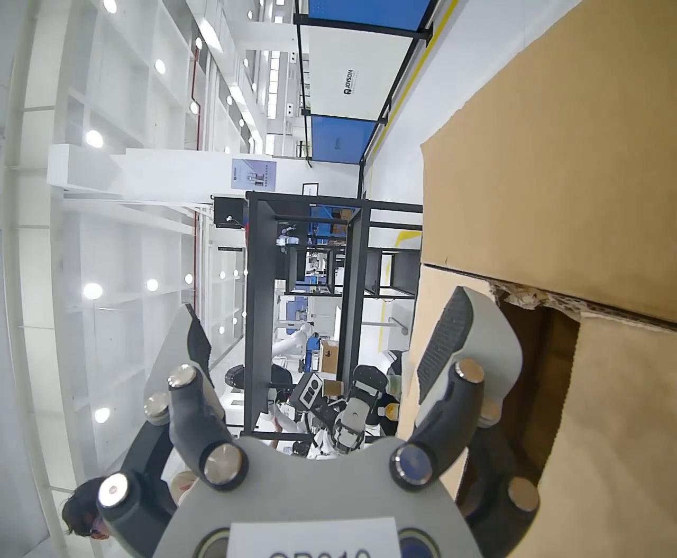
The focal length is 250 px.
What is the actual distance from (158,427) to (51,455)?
15.530 feet

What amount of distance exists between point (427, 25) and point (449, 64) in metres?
0.60

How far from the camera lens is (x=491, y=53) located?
4.142 feet

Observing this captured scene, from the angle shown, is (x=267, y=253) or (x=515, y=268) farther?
(x=267, y=253)

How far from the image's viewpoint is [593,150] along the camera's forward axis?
3.36 inches

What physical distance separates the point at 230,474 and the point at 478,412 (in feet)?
0.20

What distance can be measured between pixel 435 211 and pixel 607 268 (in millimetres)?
149

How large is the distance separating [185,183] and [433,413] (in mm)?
4415

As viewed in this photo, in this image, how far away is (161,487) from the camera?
2.80 inches

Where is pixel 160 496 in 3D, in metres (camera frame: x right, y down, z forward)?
(-0.046, 0.057, 0.069)

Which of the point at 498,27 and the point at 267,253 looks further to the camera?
the point at 498,27

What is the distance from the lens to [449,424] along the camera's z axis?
0.201 ft

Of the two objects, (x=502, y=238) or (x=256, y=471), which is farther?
(x=502, y=238)

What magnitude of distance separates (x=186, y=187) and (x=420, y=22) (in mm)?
3405

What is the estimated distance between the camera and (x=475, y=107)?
15.1cm

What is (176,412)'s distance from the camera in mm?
70

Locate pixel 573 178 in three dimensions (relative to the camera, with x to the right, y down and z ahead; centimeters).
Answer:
(9.9, -4.4, 9.5)

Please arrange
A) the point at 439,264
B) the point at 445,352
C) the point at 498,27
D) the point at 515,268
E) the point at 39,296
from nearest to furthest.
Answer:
1. the point at 445,352
2. the point at 515,268
3. the point at 439,264
4. the point at 498,27
5. the point at 39,296

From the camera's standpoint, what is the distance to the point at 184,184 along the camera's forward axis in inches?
143.17

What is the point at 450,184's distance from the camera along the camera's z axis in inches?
7.57

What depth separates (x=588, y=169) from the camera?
0.09 m

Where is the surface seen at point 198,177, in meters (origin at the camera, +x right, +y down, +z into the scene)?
(-1.878, -1.573, 3.610)

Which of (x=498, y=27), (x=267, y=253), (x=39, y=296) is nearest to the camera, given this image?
(x=267, y=253)
